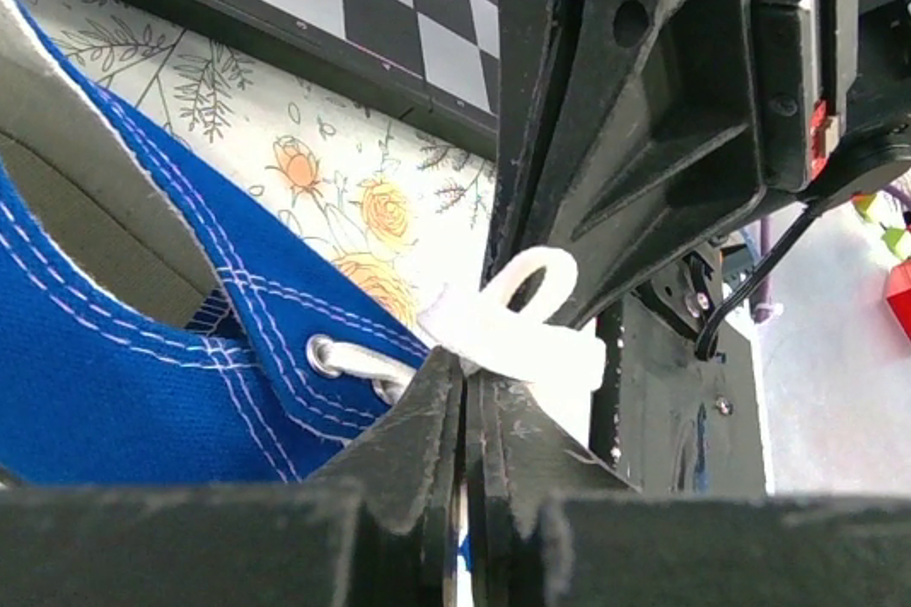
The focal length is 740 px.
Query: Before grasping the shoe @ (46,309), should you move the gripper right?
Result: No.
